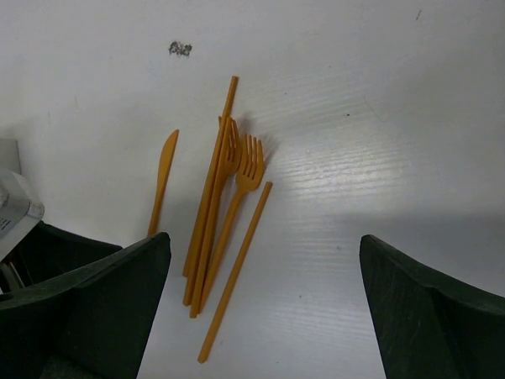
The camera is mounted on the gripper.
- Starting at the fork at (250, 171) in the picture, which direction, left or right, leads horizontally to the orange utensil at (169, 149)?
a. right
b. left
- b
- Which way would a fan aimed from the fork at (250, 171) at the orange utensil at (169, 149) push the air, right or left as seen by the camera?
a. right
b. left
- b
